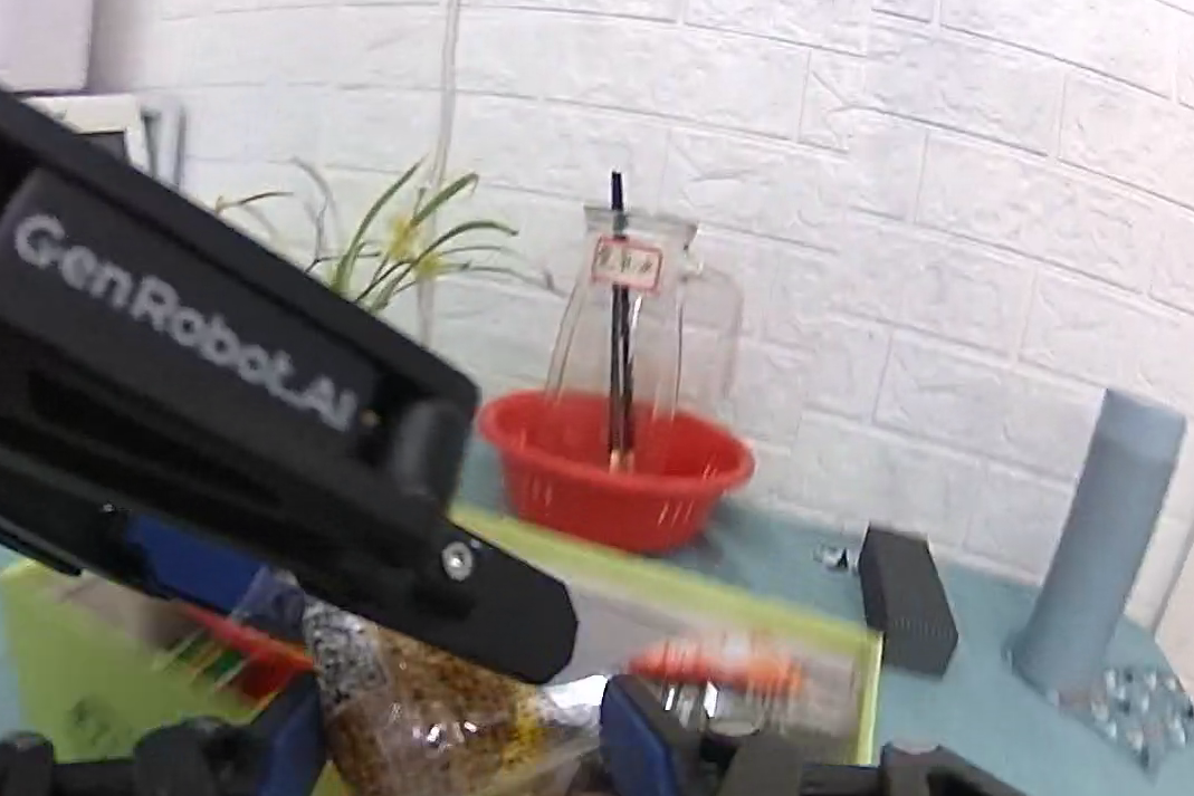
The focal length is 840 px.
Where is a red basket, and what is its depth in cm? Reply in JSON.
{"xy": [555, 483], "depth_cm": 51.3}
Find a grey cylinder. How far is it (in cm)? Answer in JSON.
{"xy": [1058, 654], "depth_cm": 41.1}
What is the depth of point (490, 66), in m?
0.61
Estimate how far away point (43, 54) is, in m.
0.63
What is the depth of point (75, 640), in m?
0.24
